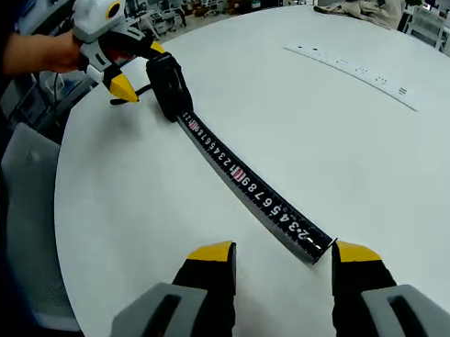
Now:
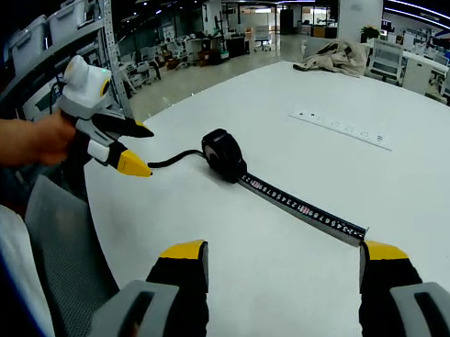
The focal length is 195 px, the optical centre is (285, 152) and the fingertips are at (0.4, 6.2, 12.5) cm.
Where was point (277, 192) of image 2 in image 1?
[212, 139]
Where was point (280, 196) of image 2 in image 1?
[214, 145]
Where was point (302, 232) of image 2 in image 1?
[231, 203]
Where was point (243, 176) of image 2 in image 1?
[185, 114]
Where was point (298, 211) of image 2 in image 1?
[229, 174]
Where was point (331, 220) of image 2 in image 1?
[275, 204]
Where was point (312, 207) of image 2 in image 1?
[251, 172]
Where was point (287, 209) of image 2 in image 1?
[216, 168]
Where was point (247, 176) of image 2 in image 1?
[188, 114]
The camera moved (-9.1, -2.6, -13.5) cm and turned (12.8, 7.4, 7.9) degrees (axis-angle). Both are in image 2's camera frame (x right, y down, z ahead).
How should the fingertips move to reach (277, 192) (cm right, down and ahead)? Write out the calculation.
Match in image 1: (212, 139)
Lens distortion: small
Corrected for the turn = (212, 139) rotated by (-12.8, -7.4, -7.9) degrees = (182, 196)
Shift in x = 182 - 277 = -95 px
Pixels from centre = 182 - 285 = -103 px
Depth = (focal length * move right - pixels from centre * move ahead) / shift = (195 * (-9.1) - (-103) * (-13.5)) / (-95) = (-1774.5 - 1390.5) / (-95) = -3165 / (-95) = 33.3 cm
Right of the camera = (x - centre x) * depth / focal length = (277 - 285) * 33.3 / 195 = -1.4 cm
Down from the camera = (y - centre y) * depth / focal length = (192 - 152) * 33.3 / 195 = 6.8 cm
From the fingertips = (right, down, depth) - fingertips = (-1.4, 6.8, 33.3) - (0.4, 6.2, 12.5) = (-1.8, 0.6, 20.8) cm
Between the fingers? no
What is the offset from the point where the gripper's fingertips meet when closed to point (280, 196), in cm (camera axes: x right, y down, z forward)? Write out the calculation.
Match in image 1: (214, 145)
Lens distortion: small
Corrected for the turn = (214, 145) rotated by (-12.8, -7.4, -7.9) degrees = (185, 202)
Shift in x = 185 - 280 = -95 px
Pixels from centre = 185 - 285 = -100 px
Depth = (focal length * move right - pixels from centre * move ahead) / shift = (195 * (-9.1) - (-100) * (-13.5)) / (-95) = (-1774.5 - 1350) / (-95) = -3124.5 / (-95) = 32.9 cm
Right of the camera = (x - centre x) * depth / focal length = (280 - 285) * 32.9 / 195 = -0.8 cm
Down from the camera = (y - centre y) * depth / focal length = (196 - 152) * 32.9 / 195 = 7.4 cm
From the fingertips = (right, down, depth) - fingertips = (-0.8, 7.4, 32.9) - (0.4, 6.2, 12.5) = (-1.2, 1.2, 20.4) cm
Between the fingers? no
